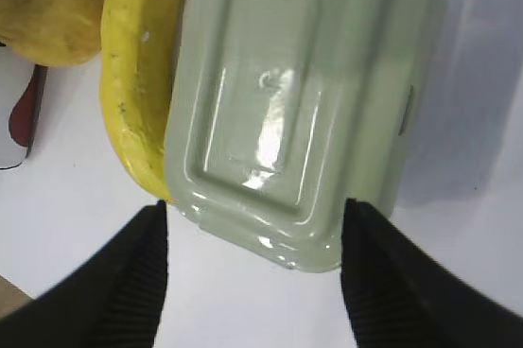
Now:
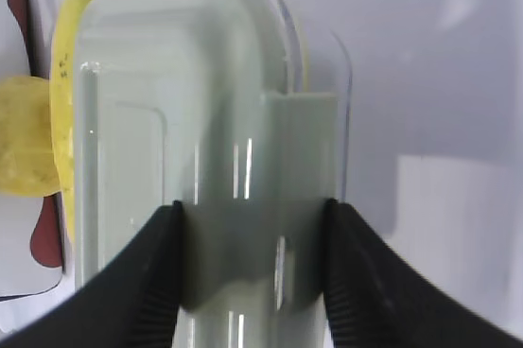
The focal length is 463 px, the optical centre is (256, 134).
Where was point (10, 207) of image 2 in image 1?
[4, 73]
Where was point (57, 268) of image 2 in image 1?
[24, 147]
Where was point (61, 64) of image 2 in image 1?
out of view
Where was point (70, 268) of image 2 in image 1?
[38, 151]
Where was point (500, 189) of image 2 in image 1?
[509, 89]
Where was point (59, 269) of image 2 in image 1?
[25, 149]
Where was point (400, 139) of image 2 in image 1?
[444, 51]
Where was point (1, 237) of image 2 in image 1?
out of view
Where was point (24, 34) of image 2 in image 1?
out of view
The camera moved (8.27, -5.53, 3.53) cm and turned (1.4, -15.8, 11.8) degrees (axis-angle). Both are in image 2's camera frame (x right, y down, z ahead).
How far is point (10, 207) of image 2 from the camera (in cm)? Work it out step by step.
In image 1: (4, 73)
Lens distortion: small
With the camera's turn undone = (4, 73) rotated by (-1.4, 15.8, -11.8) degrees = (146, 125)
Disparity in x = 146 - 10 = 136 px
Pixels from centre = 146 - 256 = -110 px
Depth = (focal length × move right - pixels from centre × move ahead) / disparity = (463 × 8.27 - (-110) × 3.53) / 136 = (3829.01 - (-388.3)) / 136 = 4217.31 / 136 = 31.0 cm
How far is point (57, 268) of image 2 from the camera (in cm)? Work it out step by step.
In image 1: (24, 147)
Lens distortion: small
With the camera's turn undone = (24, 147) rotated by (-1.4, 15.8, -11.8) degrees = (174, 187)
Disparity in x = 174 - 57 = 117 px
Pixels from centre = 174 - 256 = -82 px
Depth = (focal length × move right - pixels from centre × move ahead) / disparity = (463 × 8.27 - (-82) × 3.53) / 117 = (3829.01 - (-289.46)) / 117 = 4118.47 / 117 = 35.2 cm
